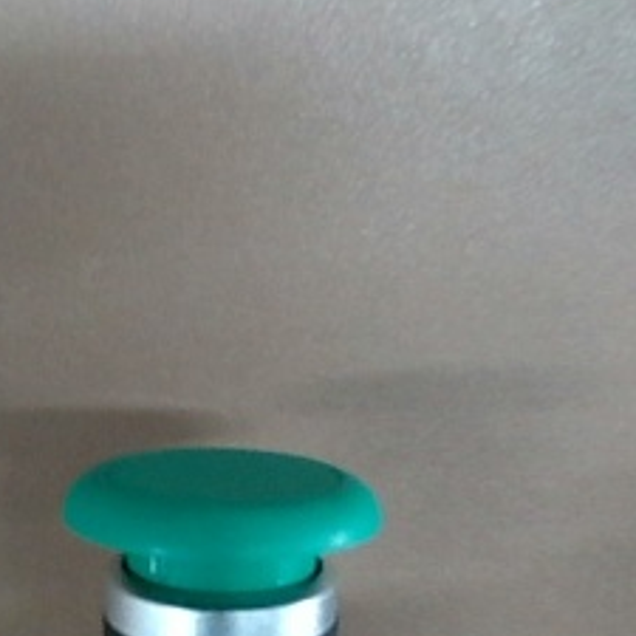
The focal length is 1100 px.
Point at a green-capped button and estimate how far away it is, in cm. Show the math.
Position in the image: (202, 521)
Edge pixels: (66, 520), (380, 520)
Size in pixels = 380 - 66 = 314 px
Actual size: about 3.8 cm
Depth = focal length * actual size / size in pixels = 1100 * 3.8 / 314 = 13.3 cm
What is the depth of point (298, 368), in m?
0.175
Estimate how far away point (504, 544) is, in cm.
18.8
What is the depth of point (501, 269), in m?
0.172
